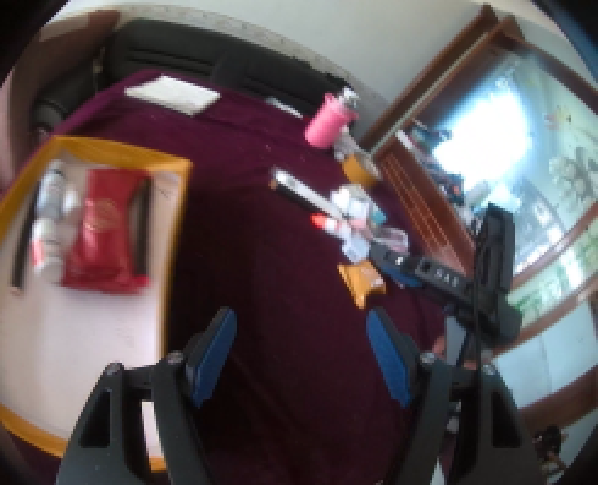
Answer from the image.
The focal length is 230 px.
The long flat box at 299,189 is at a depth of 34.9 cm.
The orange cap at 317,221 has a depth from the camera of 37.5 cm.
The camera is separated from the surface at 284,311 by 26.0 cm.
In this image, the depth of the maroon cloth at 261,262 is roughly 28.2 cm.
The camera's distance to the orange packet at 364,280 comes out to 33.2 cm.
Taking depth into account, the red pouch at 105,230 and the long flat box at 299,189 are 27.4 cm apart.
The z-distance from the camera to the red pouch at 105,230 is 15.9 cm.
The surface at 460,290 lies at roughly 14.0 cm from the camera.
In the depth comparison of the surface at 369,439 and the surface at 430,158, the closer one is the surface at 369,439.
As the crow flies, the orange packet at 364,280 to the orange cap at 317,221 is 12.3 cm.
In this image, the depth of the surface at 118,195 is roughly 18.2 cm.
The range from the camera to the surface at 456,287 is 14.2 cm.
